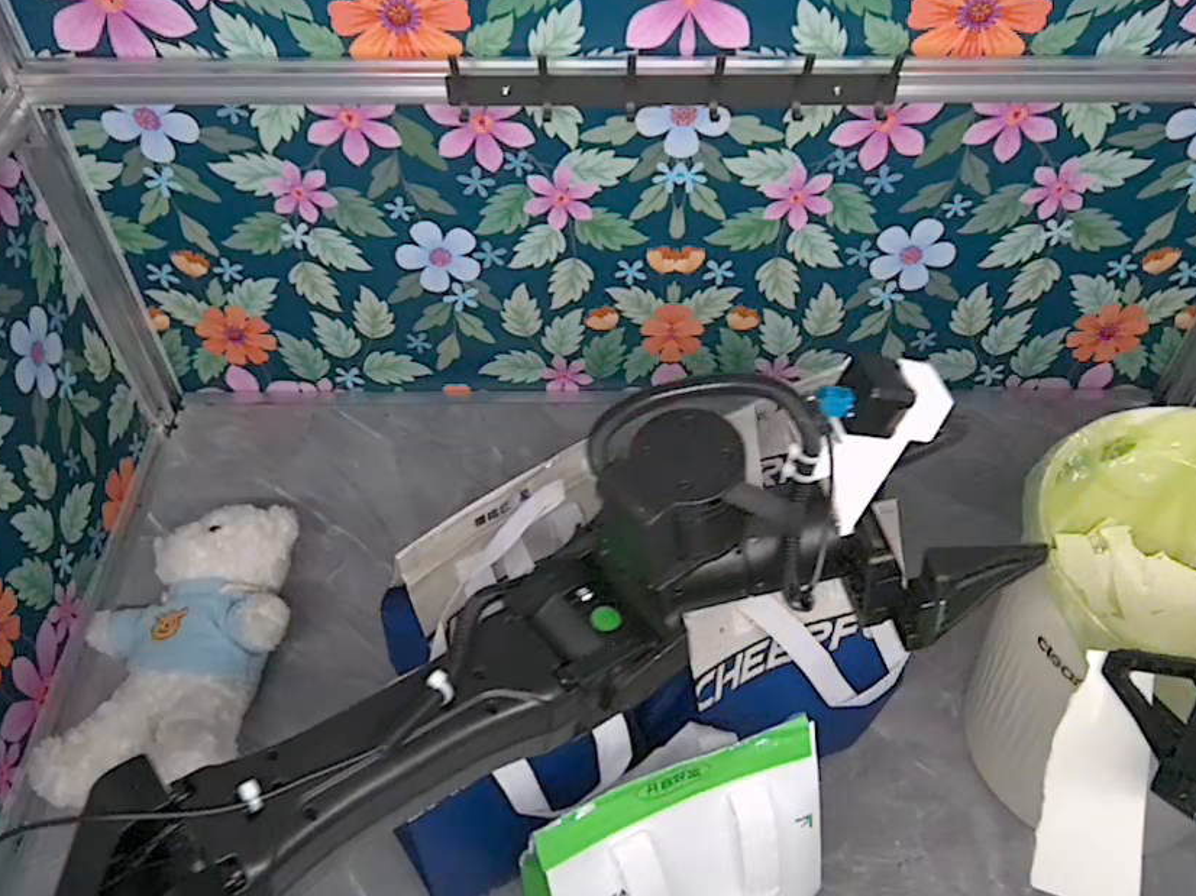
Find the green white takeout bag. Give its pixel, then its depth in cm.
(708, 880), 73.8 cm
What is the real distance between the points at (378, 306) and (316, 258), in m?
0.085
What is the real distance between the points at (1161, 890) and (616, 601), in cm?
61.5
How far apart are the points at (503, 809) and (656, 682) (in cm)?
23.7
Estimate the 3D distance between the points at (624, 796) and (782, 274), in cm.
66.2
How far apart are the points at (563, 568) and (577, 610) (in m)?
0.038
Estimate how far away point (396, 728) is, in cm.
48.4
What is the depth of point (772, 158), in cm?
103.7
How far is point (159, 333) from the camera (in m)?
1.201
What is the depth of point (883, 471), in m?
0.530
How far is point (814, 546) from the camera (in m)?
0.559
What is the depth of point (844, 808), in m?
0.929
